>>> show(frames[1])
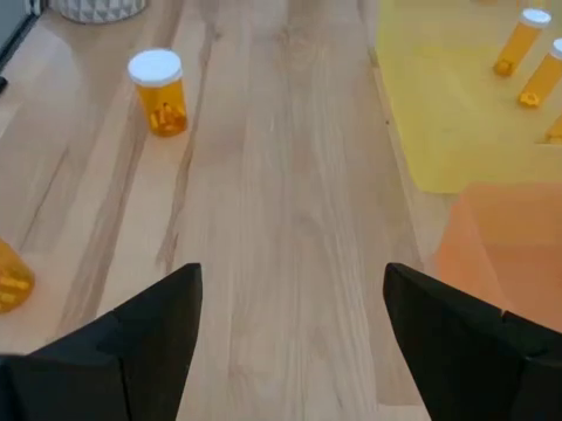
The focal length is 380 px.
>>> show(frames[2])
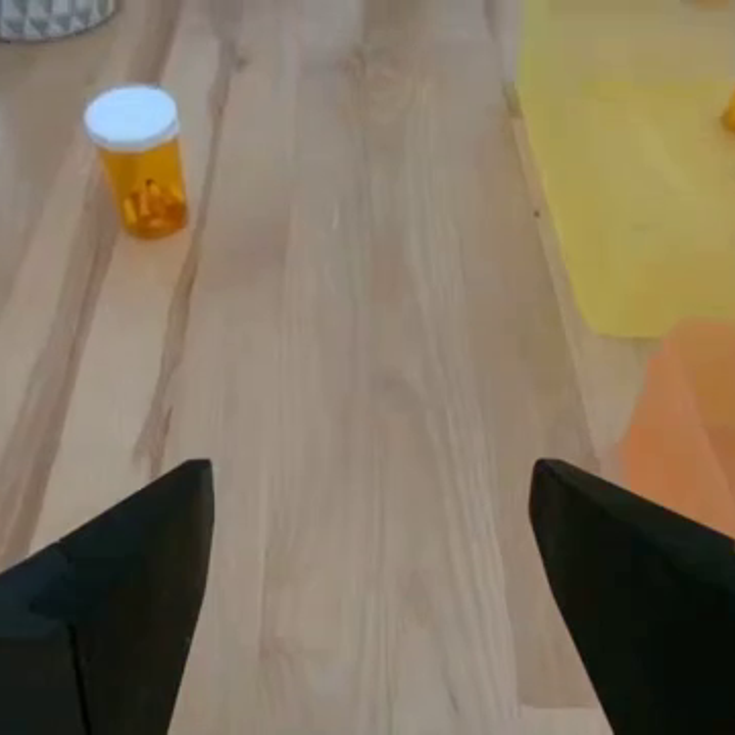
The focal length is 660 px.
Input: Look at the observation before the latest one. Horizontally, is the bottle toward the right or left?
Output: Left.
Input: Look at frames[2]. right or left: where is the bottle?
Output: Left.
